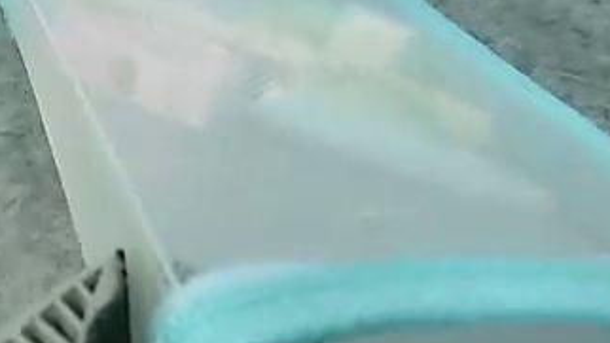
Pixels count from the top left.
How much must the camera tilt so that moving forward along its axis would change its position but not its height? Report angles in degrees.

51

